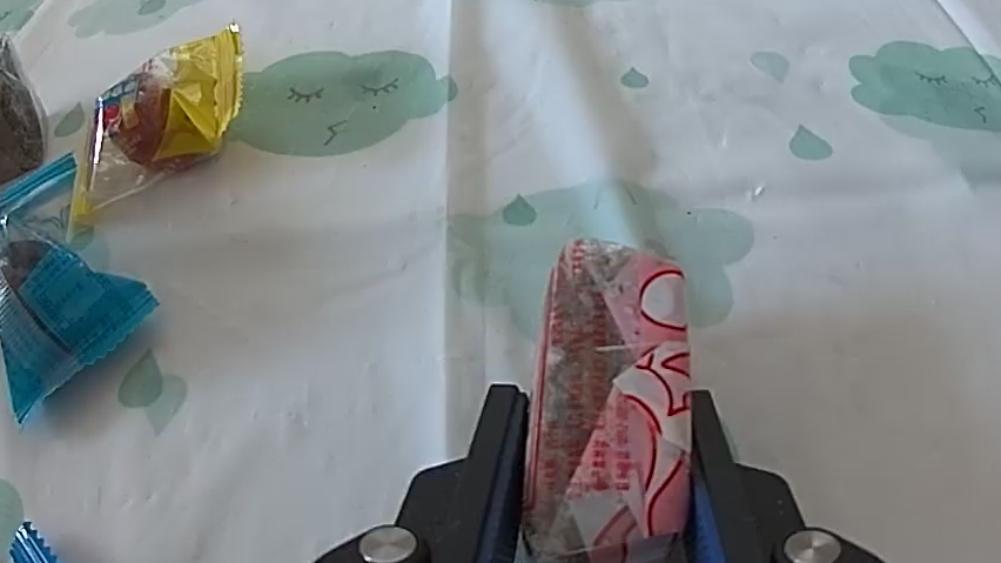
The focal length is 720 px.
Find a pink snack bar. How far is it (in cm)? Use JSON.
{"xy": [608, 436], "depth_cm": 9.8}
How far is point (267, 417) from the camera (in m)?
0.127
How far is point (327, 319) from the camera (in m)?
0.143
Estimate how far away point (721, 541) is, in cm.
7.8
